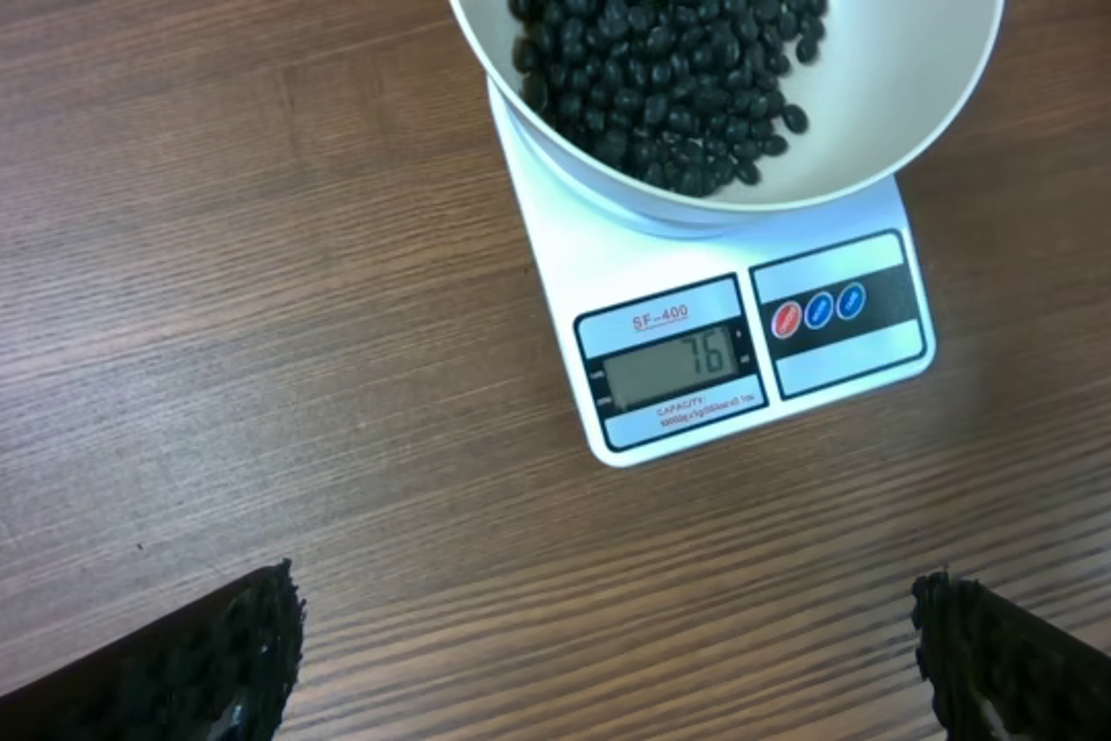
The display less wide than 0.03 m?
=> Yes.
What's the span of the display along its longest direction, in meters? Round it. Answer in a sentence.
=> The length of the display is about 0.05 m.
